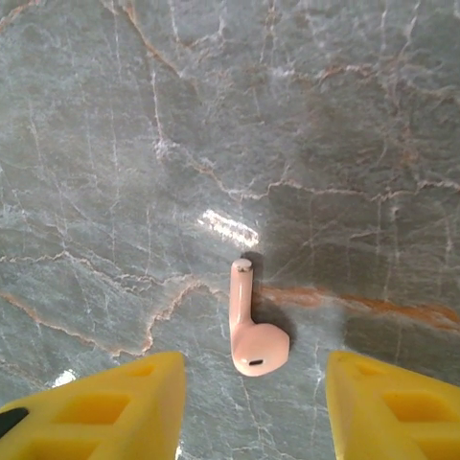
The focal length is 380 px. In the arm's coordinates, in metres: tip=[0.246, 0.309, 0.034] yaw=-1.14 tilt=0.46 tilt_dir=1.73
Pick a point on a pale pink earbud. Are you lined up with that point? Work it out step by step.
Pale pink earbud: pixel (260, 345)
Going straight down, the gripper lands at: (270, 346)
Gap right in the image ≈ -0.003 m
Gap up in the image ≈ 0.000 m
Image right, in the arm's axes = (cos(yaw), sin(yaw)) = (cos(-1.14), sin(-1.14)) = (0.418, -0.909)
Image up, in the arm's axes = (-sin(yaw), cos(yaw)) = (0.909, 0.418)
Move = gap right * image right + gap up * image up = -0.003 * (0.418, -0.909) + 0.000 * (0.909, 0.418) = (-0.001, 0.003) m
Target = tip + move = (0.246, 0.309) + (-0.001, 0.003) = (0.245, 0.312) m
Distance to move = sqrt((-0.001)^2 + 0.003^2) = 0.003 m
Lined up (within 0.02 m)? 0.003 < 0.02, so yes
